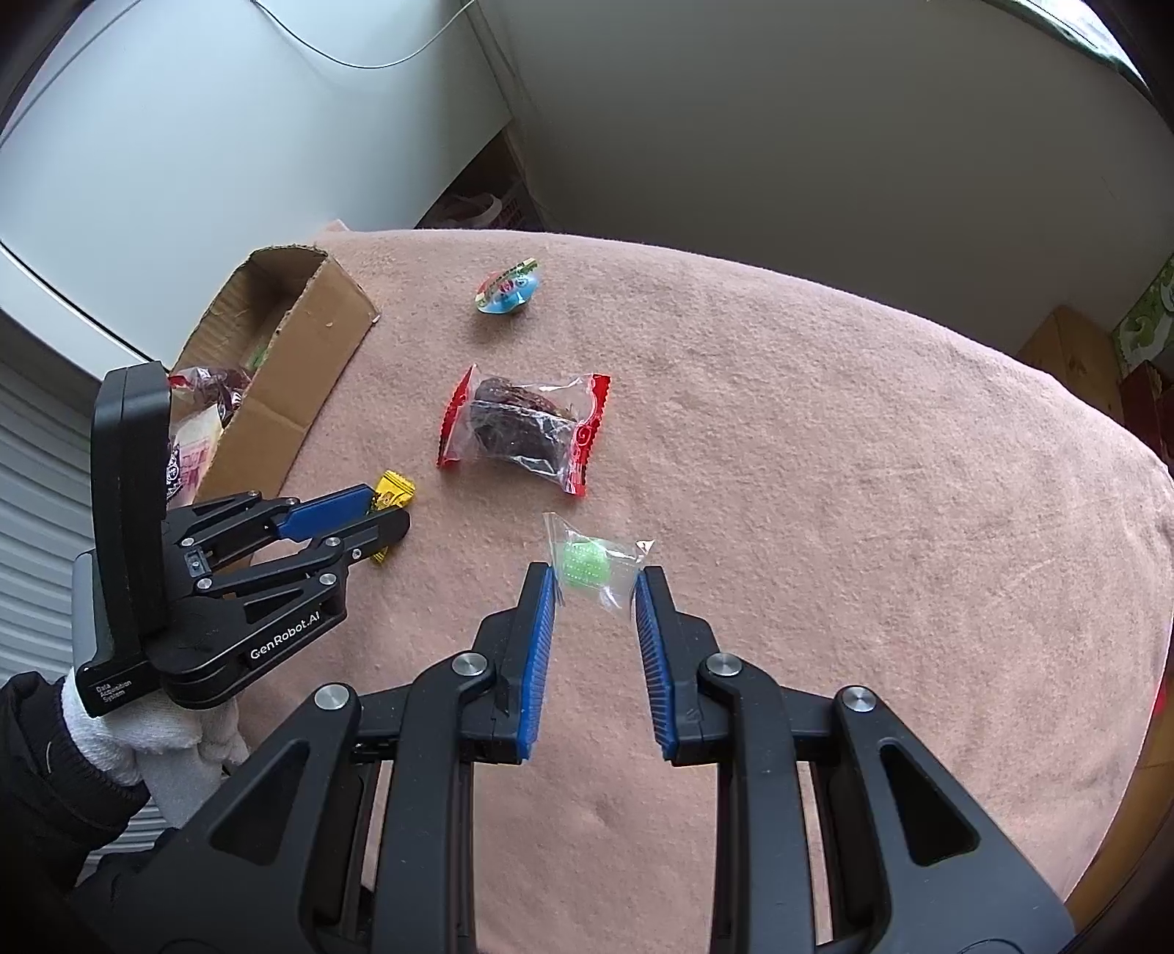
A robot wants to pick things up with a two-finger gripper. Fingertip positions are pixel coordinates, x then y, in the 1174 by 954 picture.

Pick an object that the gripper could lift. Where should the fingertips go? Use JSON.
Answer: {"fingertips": [[496, 487], [533, 376]]}

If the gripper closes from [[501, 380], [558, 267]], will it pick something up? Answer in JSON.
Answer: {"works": false, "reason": "slips"}

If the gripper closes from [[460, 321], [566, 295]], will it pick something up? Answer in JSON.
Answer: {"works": true}

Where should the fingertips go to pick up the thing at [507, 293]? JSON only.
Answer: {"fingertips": [[464, 306], [562, 289]]}

